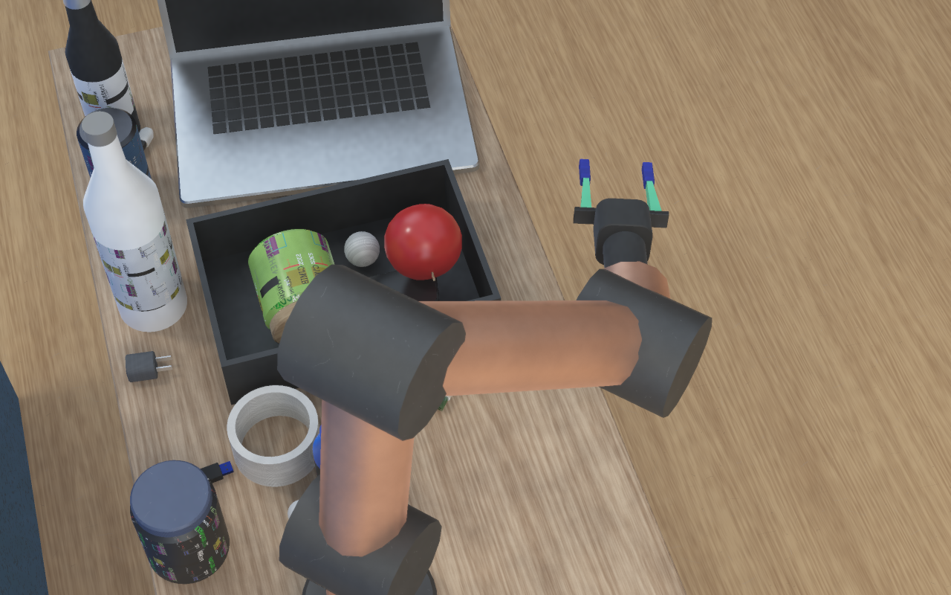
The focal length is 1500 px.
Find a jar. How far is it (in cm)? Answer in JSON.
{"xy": [179, 521], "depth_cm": 139.5}
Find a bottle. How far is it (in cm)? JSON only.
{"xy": [131, 233], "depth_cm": 151.3}
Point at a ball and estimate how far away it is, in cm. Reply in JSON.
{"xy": [362, 249], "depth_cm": 167.2}
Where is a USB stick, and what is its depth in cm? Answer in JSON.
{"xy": [218, 471], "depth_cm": 154.7}
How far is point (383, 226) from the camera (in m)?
1.736
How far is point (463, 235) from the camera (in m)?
1.685
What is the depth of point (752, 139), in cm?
281.4
